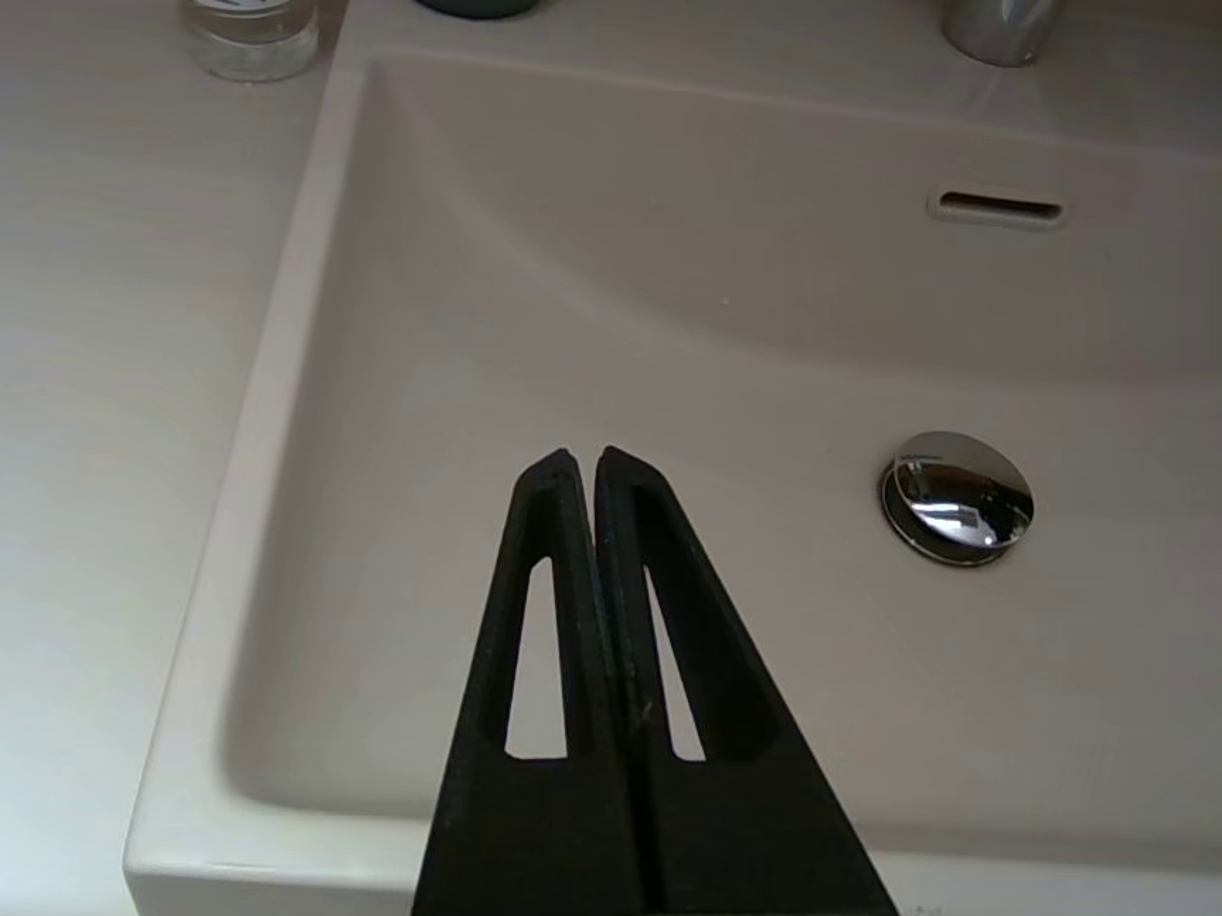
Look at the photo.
The drain plug at pixel (953, 486) less wide than 98mm? yes
What's the camera depth reading for the basin at pixel (739, 271), in mm? 415
How far off is the drain plug at pixel (953, 486) from whoever took this picture, in mm? 400
What is the Euclidean distance between the drain plug at pixel (953, 486) and the basin at pixel (739, 271), in mm? 134
